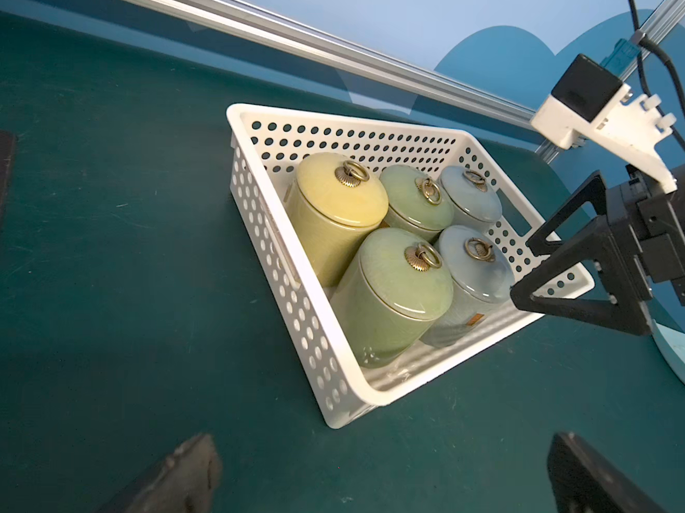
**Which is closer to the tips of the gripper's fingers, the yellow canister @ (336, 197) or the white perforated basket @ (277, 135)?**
the yellow canister

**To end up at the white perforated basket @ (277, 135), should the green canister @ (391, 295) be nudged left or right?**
left

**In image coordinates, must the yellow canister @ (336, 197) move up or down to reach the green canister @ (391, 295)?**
down

